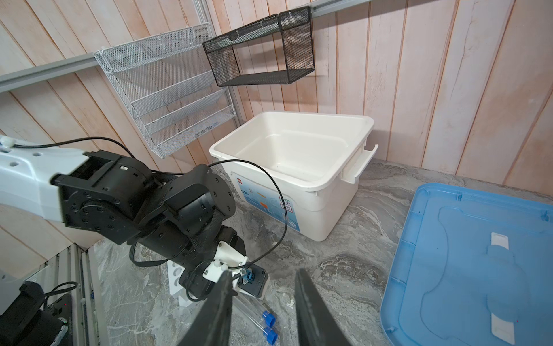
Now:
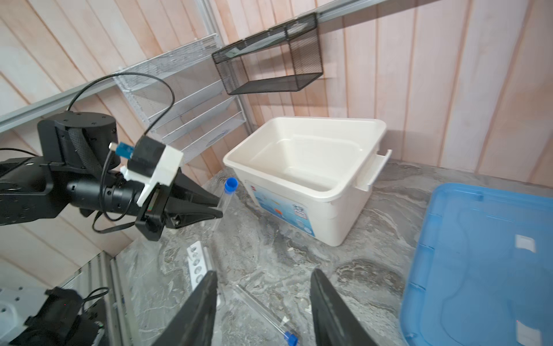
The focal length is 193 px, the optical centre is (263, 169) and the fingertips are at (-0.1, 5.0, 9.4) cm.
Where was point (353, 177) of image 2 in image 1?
[340, 169]
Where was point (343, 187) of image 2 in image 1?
[330, 178]
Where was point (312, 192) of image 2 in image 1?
[298, 182]
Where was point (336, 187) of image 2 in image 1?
[323, 178]
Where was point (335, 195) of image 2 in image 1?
[322, 185]
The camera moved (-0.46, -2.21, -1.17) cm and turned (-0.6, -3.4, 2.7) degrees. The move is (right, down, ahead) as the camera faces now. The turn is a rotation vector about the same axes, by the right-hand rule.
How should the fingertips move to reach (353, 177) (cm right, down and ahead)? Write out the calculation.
Same point in image 1: (340, 169)
Lens distortion: small
Corrected for the turn = (340, 169) rotated by (0.6, 3.4, -2.7) degrees = (353, 163)
Parallax in y = 163 − 177 = -14 px
Pixels from centre = 163 − 169 = -6 px
Depth = (focal length × move down − pixels from centre × move ahead) ÷ parallax = (193 × (-2.21) − (-6) × (-1.17)) ÷ (-14) = (-426.53 − 7.02) ÷ (-14) = -433.55 ÷ (-14) = 31.0 cm
Right of the camera ≈ 14.6 cm
Down from the camera ≈ 1.2 cm
Offset = (right, down, depth) − fingertips = (14.6, 1.2, 31.0) − (-0.1, 5.0, 9.4) = (14.7, -3.8, 21.6) cm
Is that point where the fingertips would close? no
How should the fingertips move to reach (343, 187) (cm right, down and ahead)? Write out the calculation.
Same point in image 1: (330, 178)
Lens distortion: small
Corrected for the turn = (330, 178) rotated by (0.6, 3.4, -2.7) degrees = (343, 173)
Parallax in y = 173 − 187 = -14 px
Pixels from centre = 173 − 169 = 4 px
Depth = (focal length × move down − pixels from centre × move ahead) ÷ parallax = (193 × (-2.21) − 4 × (-1.17)) ÷ (-14) = (-426.53 − (-4.68)) ÷ (-14) = -421.85 ÷ (-14) = 30.1 cm
Right of the camera ≈ 12.6 cm
Down from the camera ≈ 2.6 cm
Offset = (right, down, depth) − fingertips = (12.6, 2.6, 30.1) − (-0.1, 5.0, 9.4) = (12.7, -2.4, 20.7) cm
Is that point where the fingertips would close? no
